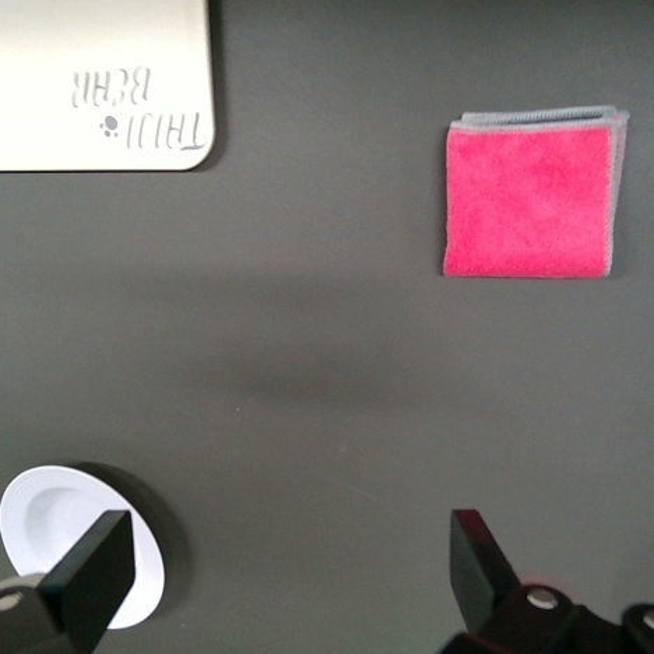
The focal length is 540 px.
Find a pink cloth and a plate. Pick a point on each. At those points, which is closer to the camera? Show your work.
Pink cloth: at (531, 175), depth ≈ 39.5 cm
Plate: at (51, 503), depth ≈ 63.2 cm
Depths: 39.5 < 63.2
Closer to the camera: pink cloth
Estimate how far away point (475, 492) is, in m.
0.498
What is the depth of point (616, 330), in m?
0.424
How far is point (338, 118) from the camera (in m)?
0.434
